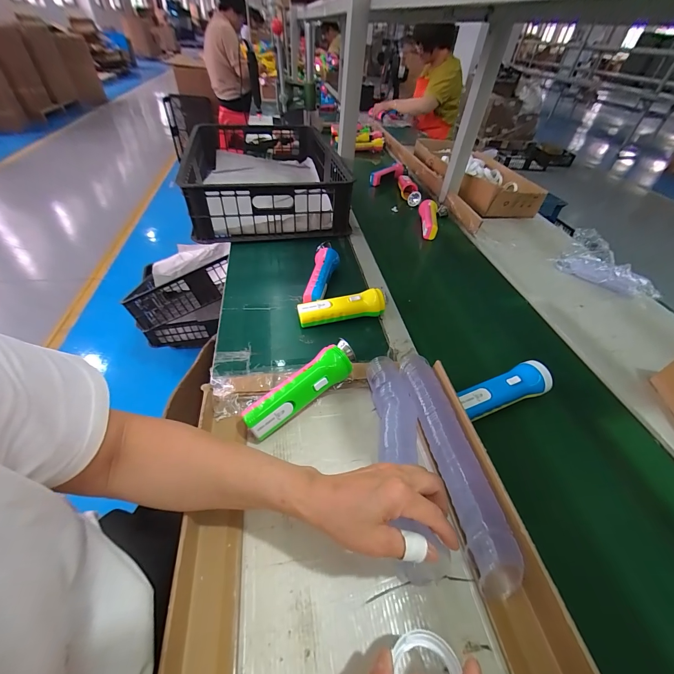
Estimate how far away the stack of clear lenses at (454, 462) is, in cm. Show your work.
Edges: (416, 353), (508, 598)
Actual size: about 32.4 cm
Size in the image = sqrt((508 - 416)^2 + (598 - 353)^2) = 262 px
Focal length: about 310 px
Depth = focal length * actual size / size in the image = 310 * 32.4 / 262 = 38.3 cm
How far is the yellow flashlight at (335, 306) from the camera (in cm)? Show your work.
Edges: (298, 315), (385, 300)
Actual size: about 16.3 cm
Size in the image = sqrt((385 - 298)^2 + (315 - 300)^2) = 88 px
Depth = focal length * actual size / size in the image = 310 * 16.3 / 88 = 57.4 cm
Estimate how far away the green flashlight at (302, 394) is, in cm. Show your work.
Edges: (246, 427), (352, 350)
Actual size: about 17.8 cm
Size in the image = sqrt((352 - 246)^2 + (427 - 350)^2) = 131 px
Depth = focal length * actual size / size in the image = 310 * 17.8 / 131 = 42.1 cm
